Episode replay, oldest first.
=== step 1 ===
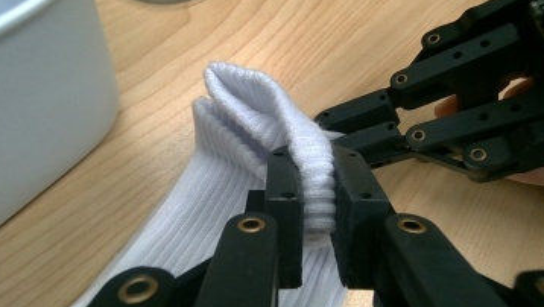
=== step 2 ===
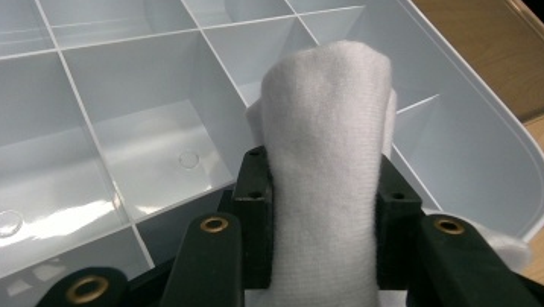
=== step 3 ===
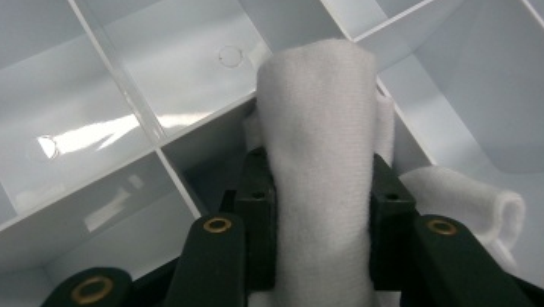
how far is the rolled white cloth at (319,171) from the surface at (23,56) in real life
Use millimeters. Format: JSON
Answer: {"answer_mm": 247}
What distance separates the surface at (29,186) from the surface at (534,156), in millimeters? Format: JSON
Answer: {"answer_mm": 342}
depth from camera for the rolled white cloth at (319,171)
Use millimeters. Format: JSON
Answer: {"answer_mm": 80}
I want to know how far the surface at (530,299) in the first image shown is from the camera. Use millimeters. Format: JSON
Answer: {"answer_mm": 57}
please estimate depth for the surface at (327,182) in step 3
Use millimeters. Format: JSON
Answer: {"answer_mm": 79}
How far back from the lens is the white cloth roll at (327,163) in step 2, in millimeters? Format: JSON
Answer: {"answer_mm": 84}
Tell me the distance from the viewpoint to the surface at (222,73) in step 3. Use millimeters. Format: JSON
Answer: {"answer_mm": 245}
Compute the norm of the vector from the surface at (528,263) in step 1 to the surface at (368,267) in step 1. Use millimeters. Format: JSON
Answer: {"answer_mm": 247}
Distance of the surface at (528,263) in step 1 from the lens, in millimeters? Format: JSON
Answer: {"answer_mm": 248}
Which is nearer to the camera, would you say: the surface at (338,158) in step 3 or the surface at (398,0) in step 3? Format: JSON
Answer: {"answer": "surface at (338,158) in step 3"}
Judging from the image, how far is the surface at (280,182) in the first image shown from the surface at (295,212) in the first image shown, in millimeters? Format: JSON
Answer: {"answer_mm": 11}
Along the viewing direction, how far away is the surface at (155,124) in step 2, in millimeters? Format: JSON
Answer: {"answer_mm": 256}
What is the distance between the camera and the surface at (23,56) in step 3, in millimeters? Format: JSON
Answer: {"answer_mm": 230}
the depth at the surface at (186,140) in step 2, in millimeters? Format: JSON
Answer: {"answer_mm": 257}
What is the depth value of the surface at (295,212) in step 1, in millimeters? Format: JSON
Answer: {"answer_mm": 80}
